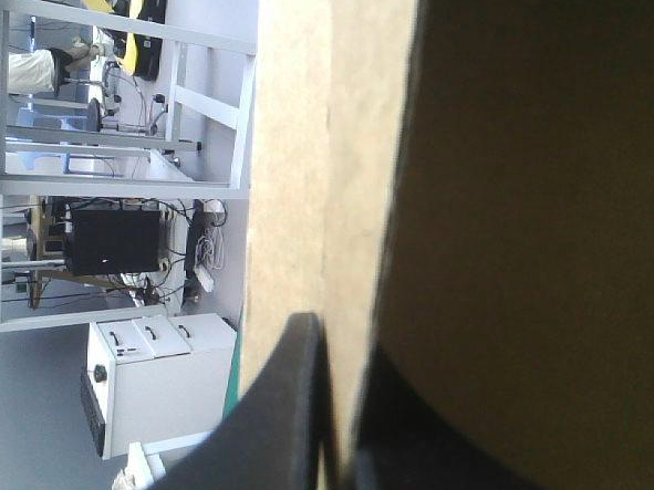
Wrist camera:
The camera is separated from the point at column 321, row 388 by 99 millimetres.
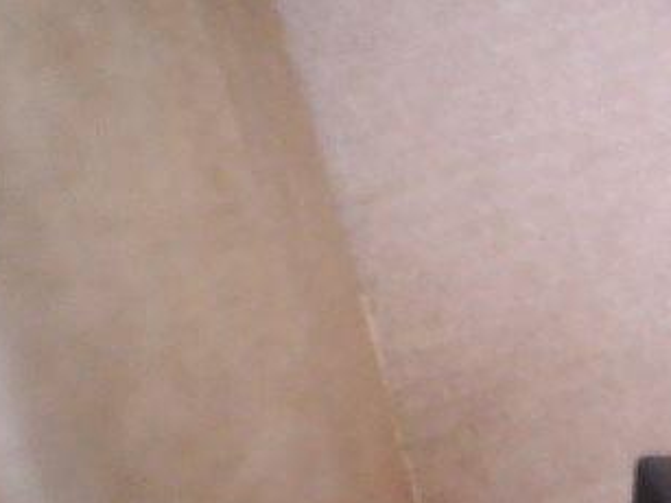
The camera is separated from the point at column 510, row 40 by 157 millimetres.
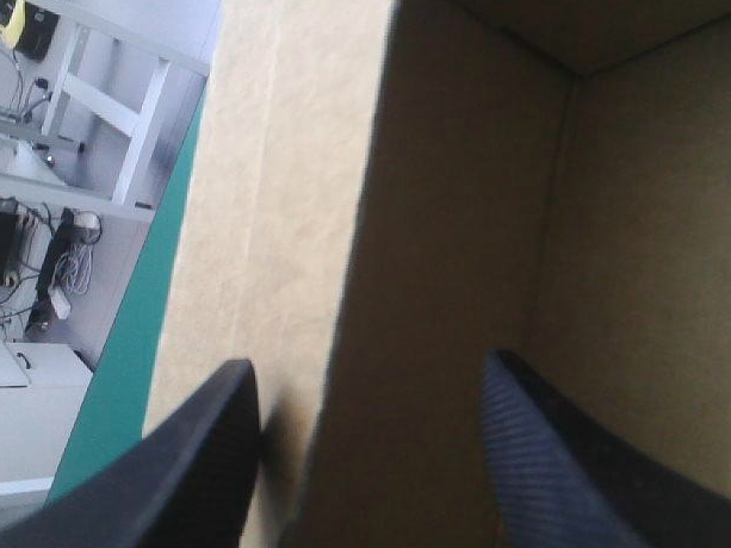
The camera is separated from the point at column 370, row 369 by 125 millimetres.
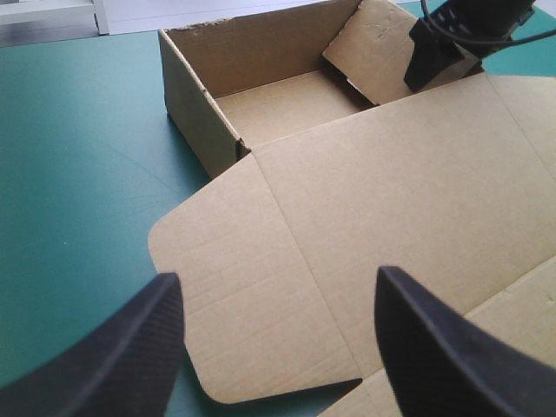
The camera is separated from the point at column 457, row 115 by 352 millimetres.
